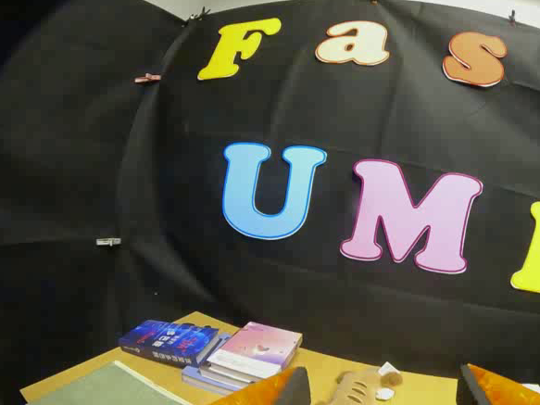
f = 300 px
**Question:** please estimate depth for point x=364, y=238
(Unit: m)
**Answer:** Estimated at 0.807m.

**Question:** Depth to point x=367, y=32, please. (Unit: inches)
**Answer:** Its depth is about 33.7in.

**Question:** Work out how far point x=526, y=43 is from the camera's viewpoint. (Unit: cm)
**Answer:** The camera is 61.6cm from point x=526, y=43.

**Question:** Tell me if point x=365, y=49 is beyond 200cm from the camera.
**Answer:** no

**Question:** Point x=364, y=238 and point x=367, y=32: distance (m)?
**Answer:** They're about 0.790m apart.

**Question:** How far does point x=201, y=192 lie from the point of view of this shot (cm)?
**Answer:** The camera is 109.4cm from point x=201, y=192.

